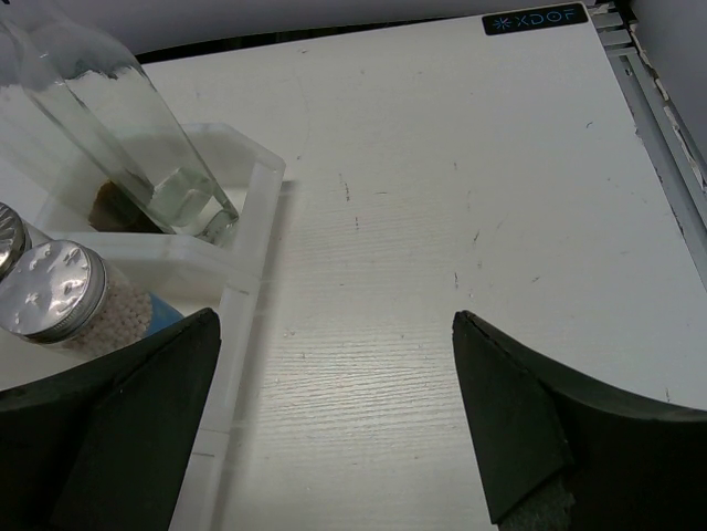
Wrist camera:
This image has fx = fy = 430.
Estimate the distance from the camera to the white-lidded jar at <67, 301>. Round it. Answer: 23 cm.
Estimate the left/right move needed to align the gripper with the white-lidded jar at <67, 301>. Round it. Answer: 15 cm to the left.
